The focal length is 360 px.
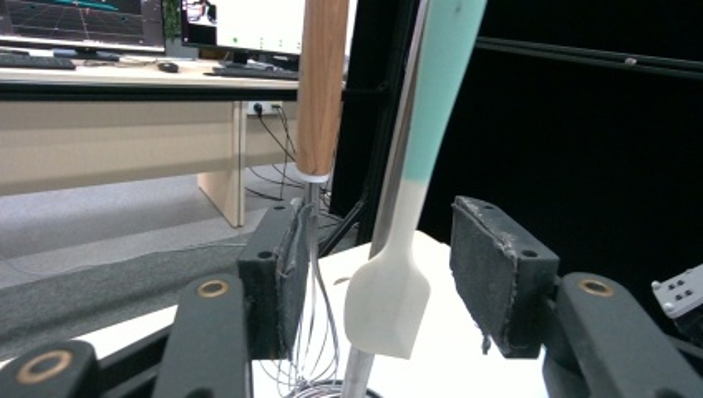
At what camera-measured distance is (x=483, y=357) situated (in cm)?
44.2

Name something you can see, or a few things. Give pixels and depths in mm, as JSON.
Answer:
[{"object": "wooden handle", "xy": [320, 92], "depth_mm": 149}, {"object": "turquoise-handled silicone spatula", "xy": [387, 300], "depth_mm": 185}]

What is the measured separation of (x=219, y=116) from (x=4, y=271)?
102.2cm

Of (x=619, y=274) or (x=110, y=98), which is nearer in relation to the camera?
(x=110, y=98)

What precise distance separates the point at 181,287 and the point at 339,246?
28.43 inches

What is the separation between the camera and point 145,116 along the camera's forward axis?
1.384m

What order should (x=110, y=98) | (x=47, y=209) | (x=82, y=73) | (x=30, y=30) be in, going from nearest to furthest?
(x=110, y=98) → (x=82, y=73) → (x=30, y=30) → (x=47, y=209)

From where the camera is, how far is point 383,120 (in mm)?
1484

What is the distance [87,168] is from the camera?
1.348 metres

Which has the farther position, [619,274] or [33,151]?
[33,151]

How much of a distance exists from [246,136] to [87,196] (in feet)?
3.464

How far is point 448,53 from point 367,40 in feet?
4.401

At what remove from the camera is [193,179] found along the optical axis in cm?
232.9

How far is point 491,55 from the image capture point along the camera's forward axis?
3.960ft

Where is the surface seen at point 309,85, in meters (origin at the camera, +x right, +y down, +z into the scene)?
(-0.018, -0.047, 0.149)

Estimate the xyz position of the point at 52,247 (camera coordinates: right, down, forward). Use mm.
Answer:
(-1301, 212, 1549)

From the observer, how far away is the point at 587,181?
1.059 metres

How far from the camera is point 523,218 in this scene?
4.013ft
